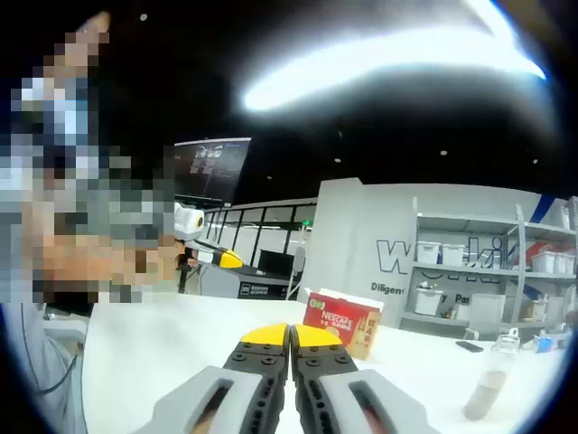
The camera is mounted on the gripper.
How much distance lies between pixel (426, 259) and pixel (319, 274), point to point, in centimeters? 164.8
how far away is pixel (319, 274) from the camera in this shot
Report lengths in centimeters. 291.9
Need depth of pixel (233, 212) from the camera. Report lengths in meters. 5.939
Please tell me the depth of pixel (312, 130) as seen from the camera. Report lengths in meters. 2.230
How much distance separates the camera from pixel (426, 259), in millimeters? 1685
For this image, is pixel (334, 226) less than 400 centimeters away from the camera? Yes.
